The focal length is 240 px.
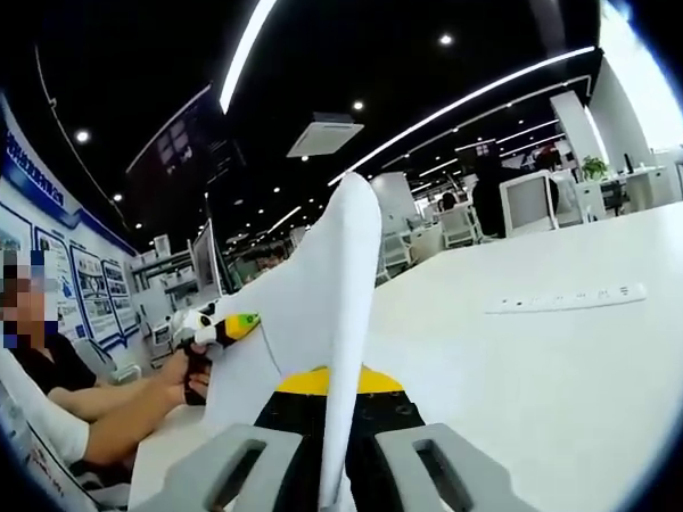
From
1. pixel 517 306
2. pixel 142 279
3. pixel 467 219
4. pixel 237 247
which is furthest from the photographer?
pixel 237 247

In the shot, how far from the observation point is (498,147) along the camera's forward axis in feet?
7.411

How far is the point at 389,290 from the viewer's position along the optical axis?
2.331 ft

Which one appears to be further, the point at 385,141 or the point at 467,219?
the point at 385,141

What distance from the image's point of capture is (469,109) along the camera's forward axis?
3.980 meters

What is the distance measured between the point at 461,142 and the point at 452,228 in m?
3.553

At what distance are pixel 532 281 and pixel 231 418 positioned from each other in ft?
1.746

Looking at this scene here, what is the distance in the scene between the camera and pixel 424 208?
585.8 centimetres

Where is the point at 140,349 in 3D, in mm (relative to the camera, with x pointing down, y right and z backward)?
(1474, -3183, -2577)

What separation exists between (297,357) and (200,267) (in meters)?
0.781

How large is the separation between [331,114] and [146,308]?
4.514 meters

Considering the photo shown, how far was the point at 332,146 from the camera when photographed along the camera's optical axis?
3.579 meters

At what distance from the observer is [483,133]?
494.8 centimetres

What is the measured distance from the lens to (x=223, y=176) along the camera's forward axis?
0.692 m

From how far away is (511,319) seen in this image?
0.923 ft

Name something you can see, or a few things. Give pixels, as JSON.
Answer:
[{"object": "white power strip", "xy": [566, 297]}, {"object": "white table", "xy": [566, 382]}]

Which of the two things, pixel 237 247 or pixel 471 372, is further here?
pixel 237 247

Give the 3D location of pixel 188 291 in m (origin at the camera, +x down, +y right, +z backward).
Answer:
(0.789, -3.423, -4.542)
